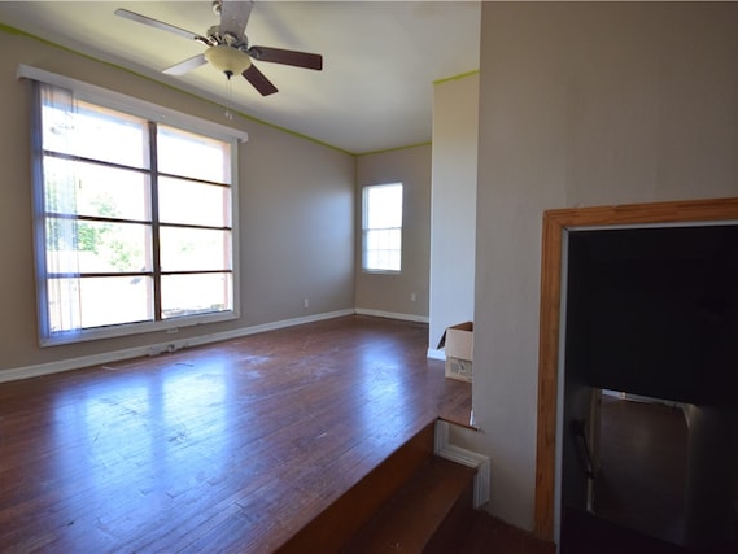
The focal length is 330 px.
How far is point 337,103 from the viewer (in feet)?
12.7

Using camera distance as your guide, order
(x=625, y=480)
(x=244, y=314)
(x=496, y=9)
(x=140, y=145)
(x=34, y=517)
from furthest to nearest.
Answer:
1. (x=244, y=314)
2. (x=140, y=145)
3. (x=625, y=480)
4. (x=496, y=9)
5. (x=34, y=517)

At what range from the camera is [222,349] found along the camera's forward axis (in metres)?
3.79

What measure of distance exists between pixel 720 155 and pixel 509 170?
83 centimetres

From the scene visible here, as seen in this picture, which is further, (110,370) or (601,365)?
(110,370)

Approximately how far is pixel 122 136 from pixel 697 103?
4.35m

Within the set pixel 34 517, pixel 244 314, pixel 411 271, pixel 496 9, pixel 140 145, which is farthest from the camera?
pixel 411 271

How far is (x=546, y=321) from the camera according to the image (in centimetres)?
168

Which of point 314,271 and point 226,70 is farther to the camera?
point 314,271

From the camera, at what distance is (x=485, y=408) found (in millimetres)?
1907

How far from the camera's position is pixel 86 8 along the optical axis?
2.49m

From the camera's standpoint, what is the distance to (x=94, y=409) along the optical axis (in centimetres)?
232

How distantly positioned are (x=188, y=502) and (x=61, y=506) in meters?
0.51

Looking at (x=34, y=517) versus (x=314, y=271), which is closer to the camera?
(x=34, y=517)

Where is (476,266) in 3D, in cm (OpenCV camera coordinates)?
(63, -6, 190)

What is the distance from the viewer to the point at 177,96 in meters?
3.70

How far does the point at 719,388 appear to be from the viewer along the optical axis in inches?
67.1

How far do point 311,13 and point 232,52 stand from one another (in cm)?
65

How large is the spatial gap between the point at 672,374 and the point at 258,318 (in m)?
4.31

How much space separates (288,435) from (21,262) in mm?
2773

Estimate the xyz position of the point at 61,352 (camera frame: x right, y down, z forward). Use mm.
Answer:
(-2739, 673, 3115)

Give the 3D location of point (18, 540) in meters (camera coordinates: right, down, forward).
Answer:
(-1.24, 0.94, 1.25)

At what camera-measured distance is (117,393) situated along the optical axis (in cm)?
259
